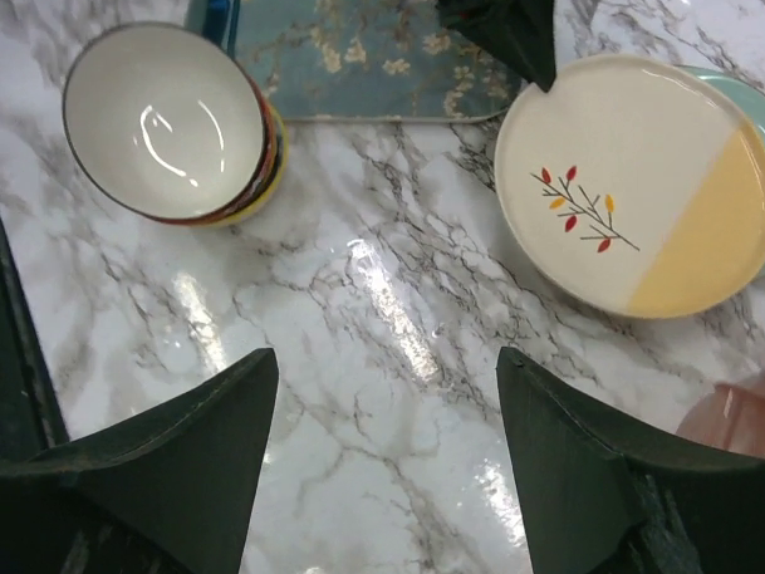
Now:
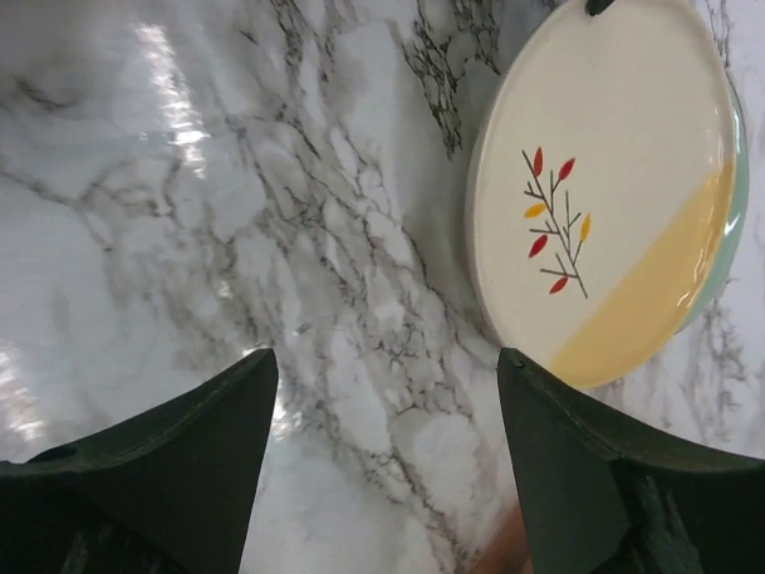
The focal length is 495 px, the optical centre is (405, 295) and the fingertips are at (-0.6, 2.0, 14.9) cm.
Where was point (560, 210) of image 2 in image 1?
[580, 198]
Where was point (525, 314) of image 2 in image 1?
[583, 271]
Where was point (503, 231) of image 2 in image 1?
[535, 222]
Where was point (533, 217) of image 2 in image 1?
[557, 207]
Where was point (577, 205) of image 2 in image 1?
[593, 191]
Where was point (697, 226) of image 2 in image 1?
[742, 173]
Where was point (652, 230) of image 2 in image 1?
[688, 189]
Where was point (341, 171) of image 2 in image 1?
[438, 235]
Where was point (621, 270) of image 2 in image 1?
[669, 224]
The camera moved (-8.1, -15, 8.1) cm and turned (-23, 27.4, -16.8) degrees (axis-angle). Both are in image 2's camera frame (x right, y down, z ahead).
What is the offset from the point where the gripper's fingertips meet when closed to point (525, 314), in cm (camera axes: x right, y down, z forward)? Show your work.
In image 1: (583, 271)
Lens distortion: small
With the camera's turn undone = (583, 271) rotated by (23, -27.4, 16.8) degrees = (374, 84)
Parallax in y = 84 - 314 = -230 px
Pixels from centre = 84 - 295 = -211 px
Depth = (focal length * move down - pixels from centre * move ahead) / parallax = (495 * (-15) - (-211) * 8.1) / (-230) = (-7425 - (-1709.1)) / (-230) = -5715.9 / (-230) = 24.9 cm
Right of the camera = (x - centre x) * depth / focal length = (525 - 405) * 24.9 / 495 = 6.0 cm
Down from the camera = (y - centre y) * depth / focal length = (314 - 295) * 24.9 / 495 = 1.0 cm
From the fingertips = (right, down, depth) - fingertips = (6.0, 1.0, 24.9) - (-0.6, 2.0, 14.9) = (6.6, -1.0, 10.0) cm
Between the fingers? no
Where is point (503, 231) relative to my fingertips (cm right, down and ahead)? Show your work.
In image 1: (535, 222)
Lens distortion: small
With the camera's turn undone = (535, 222) rotated by (23, -27.4, 16.8) degrees = (345, 8)
Parallax in y = 8 - 231 = -223 px
Pixels from centre = 8 - 295 = -287 px
Depth = (focal length * move down - pixels from centre * move ahead) / parallax = (495 * (-15) - (-287) * 8.1) / (-223) = (-7425 - (-2324.7)) / (-223) = -5100.3 / (-223) = 22.9 cm
Right of the camera = (x - centre x) * depth / focal length = (503 - 405) * 22.9 / 495 = 4.5 cm
Down from the camera = (y - centre y) * depth / focal length = (231 - 295) * 22.9 / 495 = -3.0 cm
From the fingertips = (right, down, depth) - fingertips = (4.5, -3.0, 22.9) - (-0.6, 2.0, 14.9) = (5.1, -5.0, 8.0) cm
Between the fingers? no
